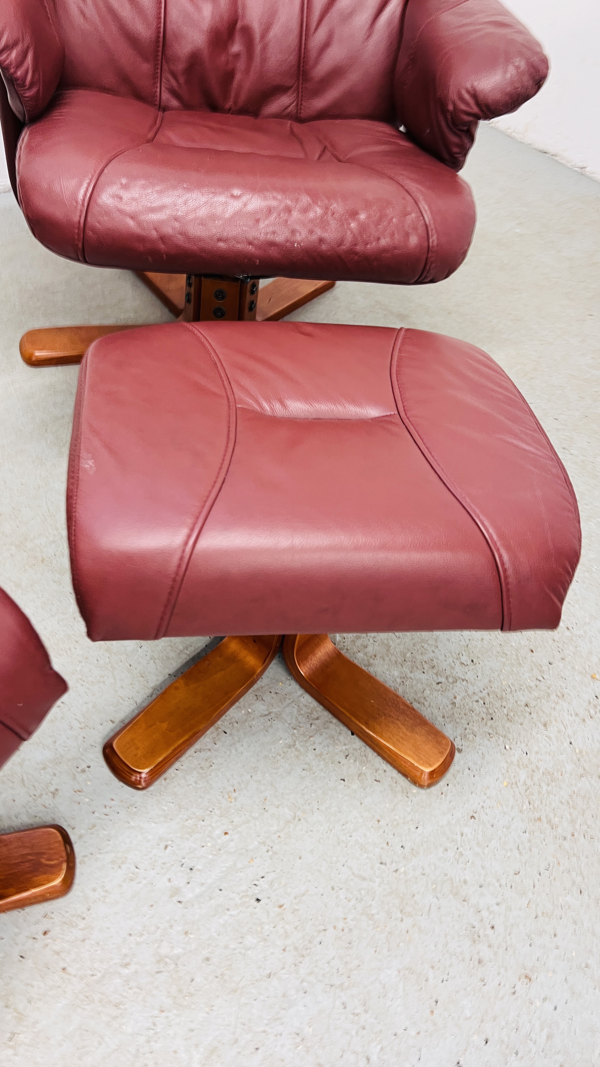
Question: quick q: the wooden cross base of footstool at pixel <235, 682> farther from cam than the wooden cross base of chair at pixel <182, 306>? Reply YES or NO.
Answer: NO

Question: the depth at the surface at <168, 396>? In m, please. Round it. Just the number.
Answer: 0.96

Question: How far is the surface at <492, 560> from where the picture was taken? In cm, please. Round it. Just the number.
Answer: 90

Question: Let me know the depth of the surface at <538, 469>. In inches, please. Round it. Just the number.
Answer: 38

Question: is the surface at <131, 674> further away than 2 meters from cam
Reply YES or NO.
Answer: NO

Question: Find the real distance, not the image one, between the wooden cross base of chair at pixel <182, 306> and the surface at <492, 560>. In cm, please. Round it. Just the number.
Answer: 85

